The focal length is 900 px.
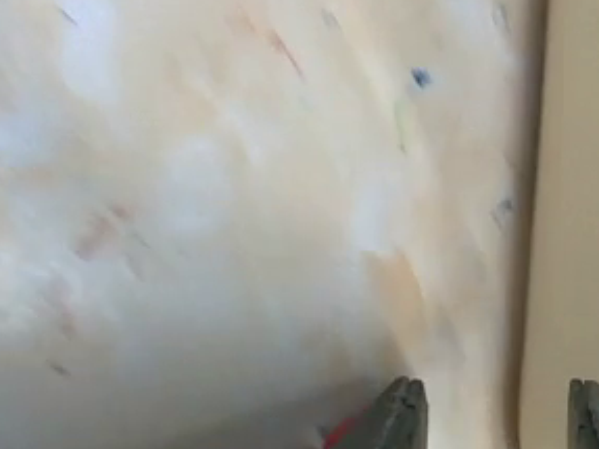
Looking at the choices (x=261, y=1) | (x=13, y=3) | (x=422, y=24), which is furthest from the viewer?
(x=422, y=24)

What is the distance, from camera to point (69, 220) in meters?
0.109

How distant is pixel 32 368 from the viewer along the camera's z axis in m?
0.107

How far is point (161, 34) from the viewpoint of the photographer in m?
0.115

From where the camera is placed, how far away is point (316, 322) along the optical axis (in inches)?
5.38

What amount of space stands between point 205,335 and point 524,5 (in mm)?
90

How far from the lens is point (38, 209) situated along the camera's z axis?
106 millimetres

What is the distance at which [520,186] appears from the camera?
171 millimetres

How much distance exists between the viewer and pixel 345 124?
0.450 feet

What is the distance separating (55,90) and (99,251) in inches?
0.73

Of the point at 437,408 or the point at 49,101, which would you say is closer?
the point at 49,101

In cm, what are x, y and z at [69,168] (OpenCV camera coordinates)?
(-2.5, -0.6, 10.8)

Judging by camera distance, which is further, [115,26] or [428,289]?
[428,289]

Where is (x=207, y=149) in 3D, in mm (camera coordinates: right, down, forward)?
(-11, -9, 121)

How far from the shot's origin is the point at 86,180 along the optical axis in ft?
0.360

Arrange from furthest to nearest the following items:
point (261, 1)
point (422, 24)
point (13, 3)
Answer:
point (422, 24)
point (261, 1)
point (13, 3)

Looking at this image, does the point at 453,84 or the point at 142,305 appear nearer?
the point at 142,305

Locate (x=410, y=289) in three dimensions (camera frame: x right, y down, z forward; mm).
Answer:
(19, 11, 151)

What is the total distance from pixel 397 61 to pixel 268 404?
2.24 inches

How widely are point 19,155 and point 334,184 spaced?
0.155 feet

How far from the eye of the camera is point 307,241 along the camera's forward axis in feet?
0.440

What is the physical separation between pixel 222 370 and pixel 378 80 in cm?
5.1
